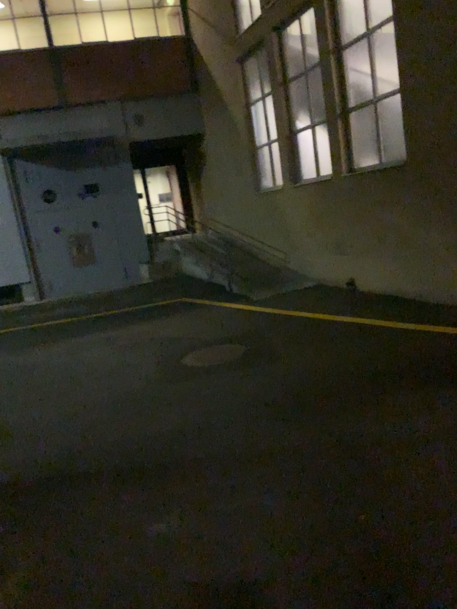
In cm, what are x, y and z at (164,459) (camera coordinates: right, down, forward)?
(-42, 108, 337)

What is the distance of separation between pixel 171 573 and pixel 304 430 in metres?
1.46

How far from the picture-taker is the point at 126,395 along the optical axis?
4.85 m

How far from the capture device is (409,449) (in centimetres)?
296

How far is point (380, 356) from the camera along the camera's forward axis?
15.3ft

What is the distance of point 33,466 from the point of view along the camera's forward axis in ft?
11.6

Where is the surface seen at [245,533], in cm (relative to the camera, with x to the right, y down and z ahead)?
(9, 113, 244)

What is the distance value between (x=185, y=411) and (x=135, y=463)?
856 millimetres

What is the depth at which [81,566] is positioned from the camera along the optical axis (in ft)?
7.86

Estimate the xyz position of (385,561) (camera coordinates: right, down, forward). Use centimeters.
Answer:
(66, 109, 210)

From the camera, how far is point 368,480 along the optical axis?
8.89 ft

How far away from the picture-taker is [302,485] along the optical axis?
2766 mm

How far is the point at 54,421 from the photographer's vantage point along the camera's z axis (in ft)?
14.5

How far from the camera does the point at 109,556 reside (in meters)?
2.43

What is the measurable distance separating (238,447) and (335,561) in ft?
4.21

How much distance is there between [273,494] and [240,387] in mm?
1805
